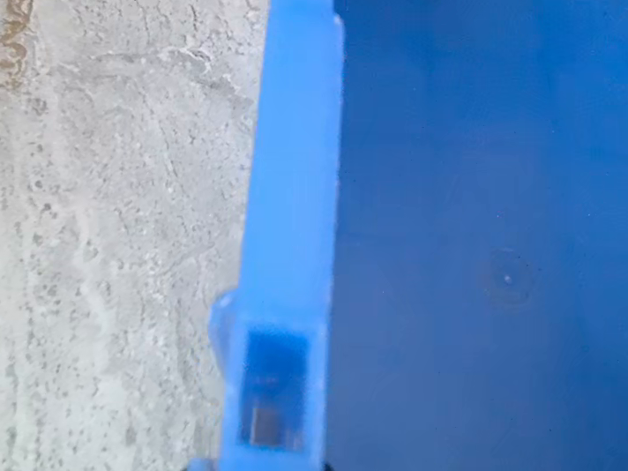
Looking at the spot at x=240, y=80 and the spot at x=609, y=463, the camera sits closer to the spot at x=609, y=463.
